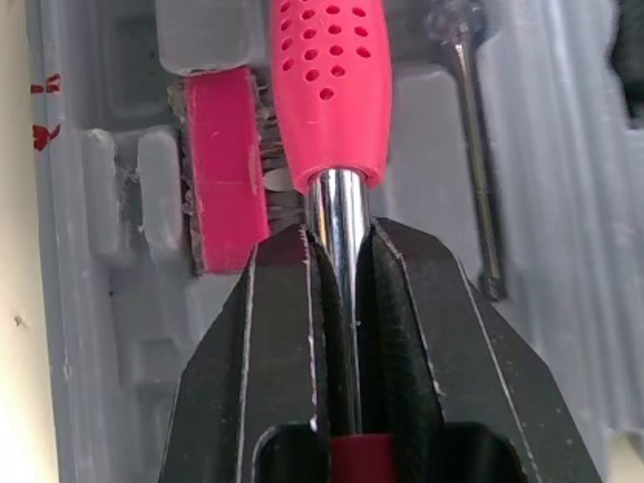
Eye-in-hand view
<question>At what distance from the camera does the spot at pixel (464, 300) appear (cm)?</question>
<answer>7.1 cm</answer>
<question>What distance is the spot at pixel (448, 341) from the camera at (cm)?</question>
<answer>6.5 cm</answer>
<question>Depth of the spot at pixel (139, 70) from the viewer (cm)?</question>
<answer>13.9 cm</answer>
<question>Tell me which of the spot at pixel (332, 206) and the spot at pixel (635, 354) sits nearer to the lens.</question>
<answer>The spot at pixel (332, 206)</answer>
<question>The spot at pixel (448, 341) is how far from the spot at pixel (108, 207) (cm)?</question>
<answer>9.6 cm</answer>
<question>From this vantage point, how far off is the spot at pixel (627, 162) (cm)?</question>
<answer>13.0 cm</answer>
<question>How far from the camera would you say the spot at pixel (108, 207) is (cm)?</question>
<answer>13.5 cm</answer>
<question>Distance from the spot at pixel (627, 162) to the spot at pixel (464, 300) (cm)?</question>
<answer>8.0 cm</answer>
